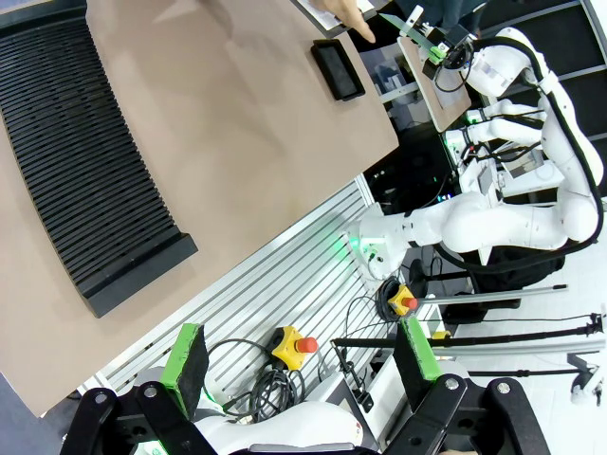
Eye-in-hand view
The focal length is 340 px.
Under 300 cm from the camera, the spot at 393,268? -> Yes.
What distance is the spot at 425,138 from the camera at (centimeters)? Number only. -> 207.3
Quick one: depth of the spot at 109,414 (centimeters)? Number only. -> 8.0
Any idea how far the spot at 109,414 is from the spot at 425,138 (centimeters)? Number only. -> 226.3
What's the distance from my viewpoint to the spot at 168,32 (centimeters)? Number only. -> 55.0
Is the spot at 201,121 further back in the scene than the spot at 44,36? -> Yes.
